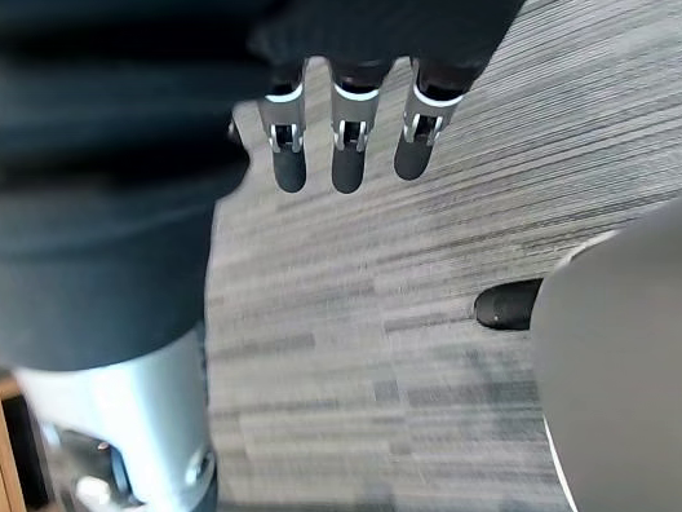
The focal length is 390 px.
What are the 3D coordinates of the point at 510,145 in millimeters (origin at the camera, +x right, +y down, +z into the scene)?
(245, -158, 586)

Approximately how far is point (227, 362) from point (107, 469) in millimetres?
756

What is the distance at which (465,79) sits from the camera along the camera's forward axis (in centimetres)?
9.8

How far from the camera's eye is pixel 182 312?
0.259 feet

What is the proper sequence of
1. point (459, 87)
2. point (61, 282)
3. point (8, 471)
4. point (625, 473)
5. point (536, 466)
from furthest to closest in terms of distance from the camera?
point (8, 471) > point (536, 466) > point (625, 473) > point (459, 87) > point (61, 282)

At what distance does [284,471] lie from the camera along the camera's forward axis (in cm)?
72.6

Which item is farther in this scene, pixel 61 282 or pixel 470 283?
pixel 470 283

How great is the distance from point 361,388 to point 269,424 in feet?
0.717

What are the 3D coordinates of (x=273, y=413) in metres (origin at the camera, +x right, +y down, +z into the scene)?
(-0.133, 0.308, 0.741)

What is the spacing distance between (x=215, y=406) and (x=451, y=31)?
2.851ft

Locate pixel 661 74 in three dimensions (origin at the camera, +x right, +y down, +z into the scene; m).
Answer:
(0.408, -0.230, 0.522)

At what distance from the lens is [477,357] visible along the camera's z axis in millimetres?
588

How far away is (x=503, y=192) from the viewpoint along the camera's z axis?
58.5cm

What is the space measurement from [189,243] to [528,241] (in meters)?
0.577

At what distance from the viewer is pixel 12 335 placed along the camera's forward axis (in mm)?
70

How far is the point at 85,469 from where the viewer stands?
80 mm

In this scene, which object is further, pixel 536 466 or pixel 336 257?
pixel 336 257

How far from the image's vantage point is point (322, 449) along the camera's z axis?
2.271 feet

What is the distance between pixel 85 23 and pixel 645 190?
640mm

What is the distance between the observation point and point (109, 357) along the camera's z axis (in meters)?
0.074

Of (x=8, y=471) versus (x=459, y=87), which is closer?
(x=459, y=87)

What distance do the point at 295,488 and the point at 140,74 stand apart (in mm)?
816

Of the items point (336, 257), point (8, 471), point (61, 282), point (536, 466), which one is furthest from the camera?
point (8, 471)
